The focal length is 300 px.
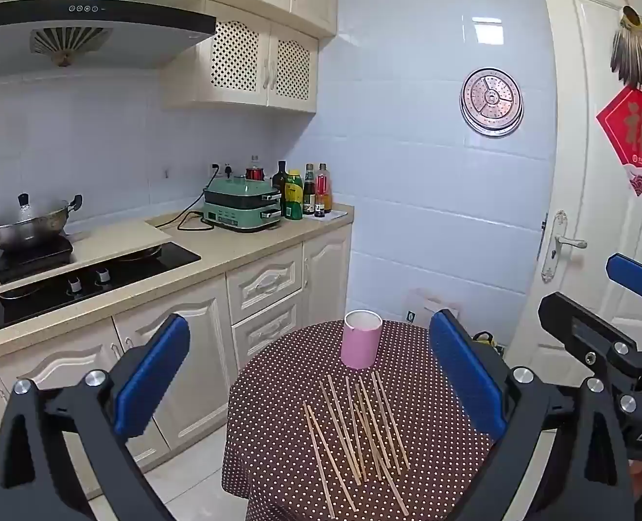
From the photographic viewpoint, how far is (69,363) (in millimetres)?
550

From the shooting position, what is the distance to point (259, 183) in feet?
4.012

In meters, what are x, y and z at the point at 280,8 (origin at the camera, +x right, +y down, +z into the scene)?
(-0.162, -1.059, 0.926)

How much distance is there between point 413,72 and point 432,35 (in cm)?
21.9

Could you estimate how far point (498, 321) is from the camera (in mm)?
1250

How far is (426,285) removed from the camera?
142.9cm

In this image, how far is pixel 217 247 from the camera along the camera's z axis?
1044 mm

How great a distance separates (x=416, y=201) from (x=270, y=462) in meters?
1.231

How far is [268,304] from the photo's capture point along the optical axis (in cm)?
117.6

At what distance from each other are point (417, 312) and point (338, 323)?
0.653 m

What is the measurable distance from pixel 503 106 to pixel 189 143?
144.2cm

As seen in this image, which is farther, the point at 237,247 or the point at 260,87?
the point at 260,87

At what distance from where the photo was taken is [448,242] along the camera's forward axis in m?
1.302

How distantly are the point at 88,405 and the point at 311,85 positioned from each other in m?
1.658

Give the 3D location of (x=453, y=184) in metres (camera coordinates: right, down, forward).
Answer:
(0.592, -0.324, 1.210)

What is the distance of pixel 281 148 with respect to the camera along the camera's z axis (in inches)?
66.98

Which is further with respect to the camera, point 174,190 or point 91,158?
point 174,190

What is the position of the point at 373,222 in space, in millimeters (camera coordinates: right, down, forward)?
(267, -190, 1503)

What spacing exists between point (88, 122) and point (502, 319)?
2.017 metres

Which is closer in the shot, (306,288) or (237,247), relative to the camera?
(237,247)

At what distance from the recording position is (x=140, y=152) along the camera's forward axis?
3.527 ft
